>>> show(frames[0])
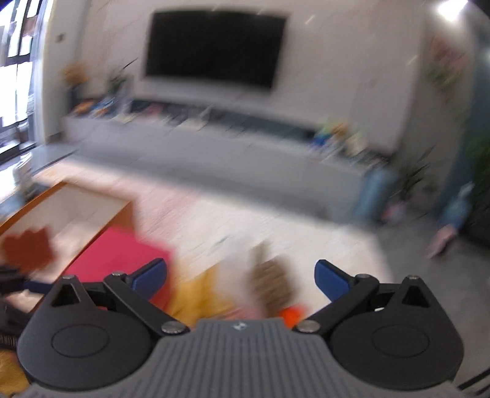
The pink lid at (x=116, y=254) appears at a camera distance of 0.27 m.
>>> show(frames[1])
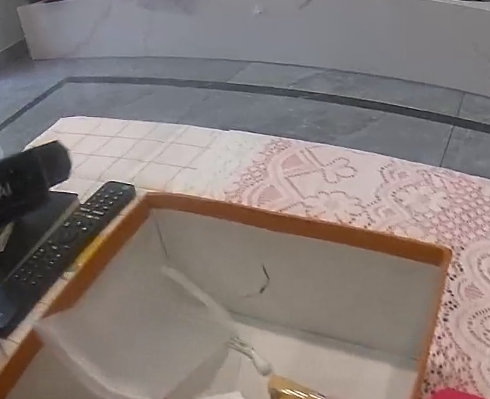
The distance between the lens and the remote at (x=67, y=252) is 0.49 m.
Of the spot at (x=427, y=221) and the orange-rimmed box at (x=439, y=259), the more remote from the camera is the spot at (x=427, y=221).
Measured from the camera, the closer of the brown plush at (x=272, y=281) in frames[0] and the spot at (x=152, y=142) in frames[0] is the brown plush at (x=272, y=281) in frames[0].
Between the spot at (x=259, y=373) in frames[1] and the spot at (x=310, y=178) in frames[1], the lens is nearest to the spot at (x=259, y=373) in frames[1].
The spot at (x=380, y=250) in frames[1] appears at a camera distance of 0.30 m.
